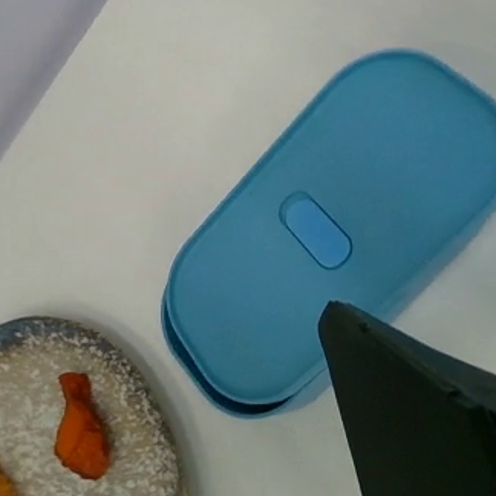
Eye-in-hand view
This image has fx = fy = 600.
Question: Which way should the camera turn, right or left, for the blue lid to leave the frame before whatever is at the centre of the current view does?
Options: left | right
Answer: left

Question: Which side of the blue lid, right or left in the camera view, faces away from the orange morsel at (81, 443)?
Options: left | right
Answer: right

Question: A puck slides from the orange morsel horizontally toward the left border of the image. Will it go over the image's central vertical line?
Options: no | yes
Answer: no

